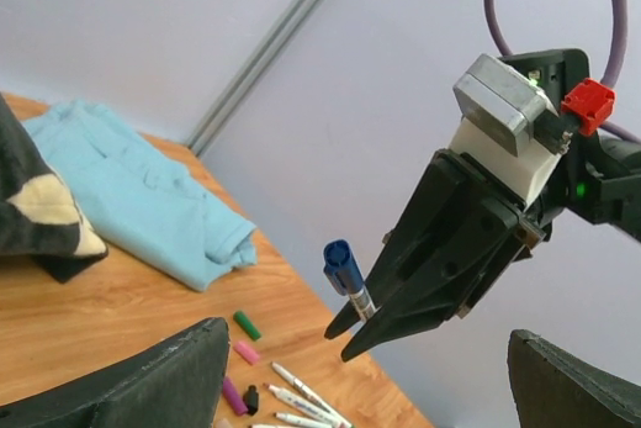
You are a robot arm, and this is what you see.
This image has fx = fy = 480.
### What depth would a depth sensor at the camera report for the purple cap seen at (233,399)? Give it in cm. Answer in JSON.
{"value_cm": 46.7}

### Report the depth value at the dark blue pen cap seen at (343,273). Give it in cm. Answer in JSON.
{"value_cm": 20.1}

### How far do I need to slide sideways to line up with the purple cap seen at (233,399)? Give it in cm. Answer in JSON. Use signs: + is left.
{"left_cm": 13.4}

### What's the horizontal offset of the dark blue pen cap seen at (343,273) from the tool tip in this view? Give it in cm. Answer in JSON. Positive means left.
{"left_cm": 1.1}

